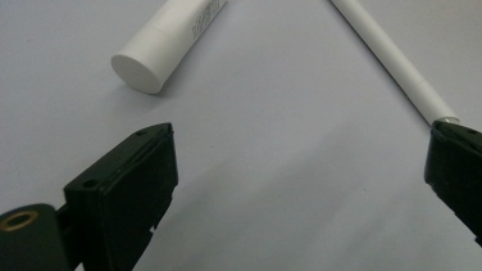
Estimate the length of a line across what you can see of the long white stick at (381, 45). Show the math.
Physical span ≈ 1.3 cm
Opposite edges: (373, 53), (390, 38)
Span in pixels = √((390 - 373)² + (53 - 38)²) = 23 px
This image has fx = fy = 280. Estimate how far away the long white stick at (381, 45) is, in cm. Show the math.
Distance = focal length · physical span / span in pixels = 280 · 1.3 / 23 = 15.8 cm
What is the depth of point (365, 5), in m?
0.202
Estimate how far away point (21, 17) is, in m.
0.161
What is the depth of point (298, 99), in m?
0.150
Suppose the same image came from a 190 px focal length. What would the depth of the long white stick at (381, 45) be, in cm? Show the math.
Distance = focal length · physical span / span in pixels = 190 · 1.3 / 23 = 10.7 cm
